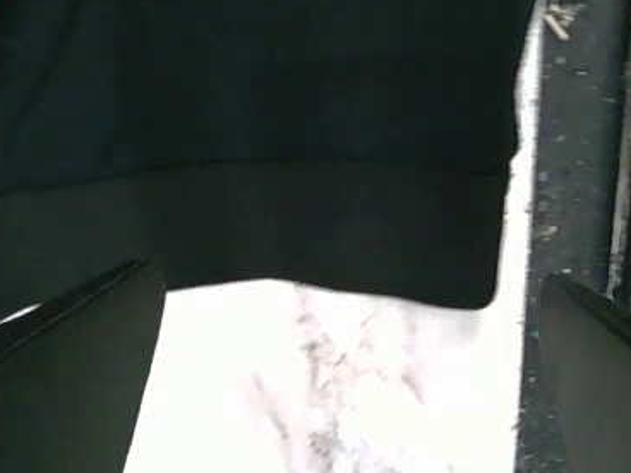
Tell me how far it is between the surface at x=131, y=201 and the surface at x=14, y=290.
[A] 5 cm
[B] 9 cm

A

Is the surface at x=340, y=91 further back in the scene than the surface at x=448, y=309?
[A] No
[B] Yes

A

From the camera, how far is the surface at x=441, y=446?
[A] 10 cm
[B] 22 cm

B

How far back from the lens is the surface at x=88, y=264?
[A] 50 cm
[B] 79 cm
[C] 31 cm
[D] 20 cm

D

Give me the range from the camera to the surface at x=398, y=444.
[A] 44 cm
[B] 22 cm
[C] 88 cm

B

